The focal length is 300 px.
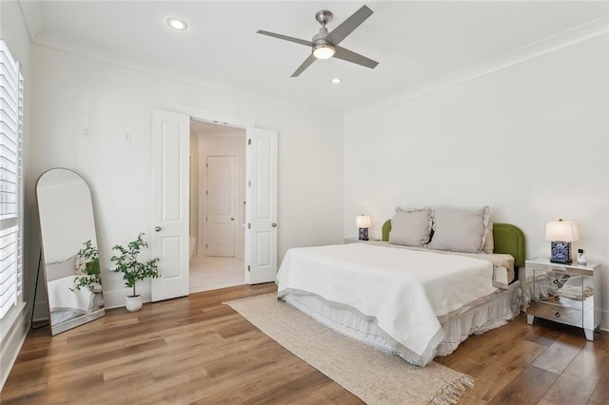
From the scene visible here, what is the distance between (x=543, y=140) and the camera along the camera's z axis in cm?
326

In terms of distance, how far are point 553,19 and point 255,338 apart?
3926mm

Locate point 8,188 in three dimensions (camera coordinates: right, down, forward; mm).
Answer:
(-2132, -99, 2193)

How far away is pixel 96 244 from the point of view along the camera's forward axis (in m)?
3.25

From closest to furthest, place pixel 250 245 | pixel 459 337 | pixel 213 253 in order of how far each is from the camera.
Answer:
pixel 459 337
pixel 250 245
pixel 213 253

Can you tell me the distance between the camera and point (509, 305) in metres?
3.14

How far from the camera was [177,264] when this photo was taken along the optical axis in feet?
12.5

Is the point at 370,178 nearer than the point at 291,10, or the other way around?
the point at 291,10

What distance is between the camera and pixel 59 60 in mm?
3164

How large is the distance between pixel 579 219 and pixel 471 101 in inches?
70.4

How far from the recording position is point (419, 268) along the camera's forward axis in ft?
8.38

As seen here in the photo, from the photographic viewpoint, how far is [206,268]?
5566mm

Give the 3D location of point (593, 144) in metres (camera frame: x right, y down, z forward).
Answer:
(2.79, -0.56, 2.94)

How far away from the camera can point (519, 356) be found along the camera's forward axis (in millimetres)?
2291

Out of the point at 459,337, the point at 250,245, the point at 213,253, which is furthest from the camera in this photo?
the point at 213,253

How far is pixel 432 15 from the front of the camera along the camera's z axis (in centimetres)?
272

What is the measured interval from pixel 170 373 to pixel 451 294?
2.16 m

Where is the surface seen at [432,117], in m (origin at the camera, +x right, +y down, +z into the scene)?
(1.80, -1.20, 4.29)

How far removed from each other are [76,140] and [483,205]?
15.5ft

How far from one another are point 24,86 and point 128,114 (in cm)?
96

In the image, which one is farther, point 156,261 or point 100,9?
point 156,261

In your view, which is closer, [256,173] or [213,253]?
[256,173]

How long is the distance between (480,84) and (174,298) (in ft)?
15.1
